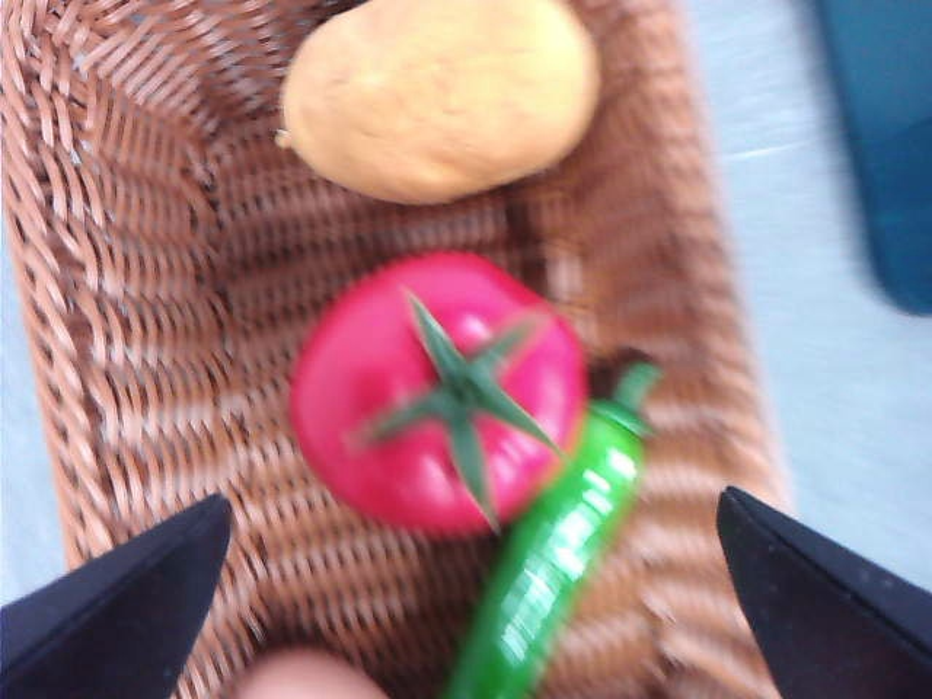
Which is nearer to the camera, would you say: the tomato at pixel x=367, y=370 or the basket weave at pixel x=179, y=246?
tomato

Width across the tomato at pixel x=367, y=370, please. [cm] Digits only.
7.5

